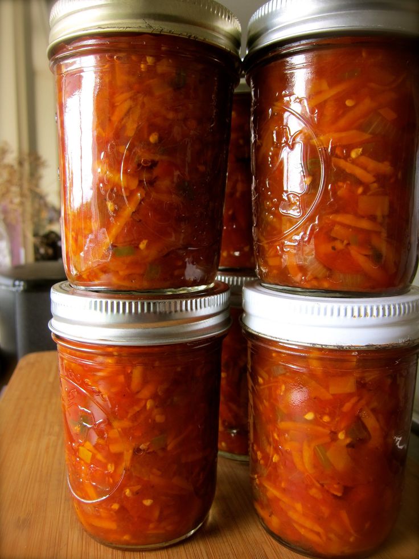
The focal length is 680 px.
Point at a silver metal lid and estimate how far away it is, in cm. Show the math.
Location: (138, 315)
Opposite edges: (52, 315), (228, 315)
Size in the image = 228 - 52 = 176 px
Actual size ≈ 7.1 cm
Depth = focal length * actual size / size in the image = 680 * 7.1 / 176 = 27.4 cm
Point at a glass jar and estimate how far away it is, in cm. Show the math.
Location: (141, 409)
Opposite edges: (136, 296), (143, 546)
Size in the image = sqrt((143 - 136)^2 + (546 - 296)^2) = 250 px
Actual size ≈ 10.2 cm
Depth = focal length * actual size / size in the image = 680 * 10.2 / 250 = 27.7 cm
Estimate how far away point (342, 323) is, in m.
0.263
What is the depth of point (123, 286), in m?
0.271
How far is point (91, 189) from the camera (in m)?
0.267
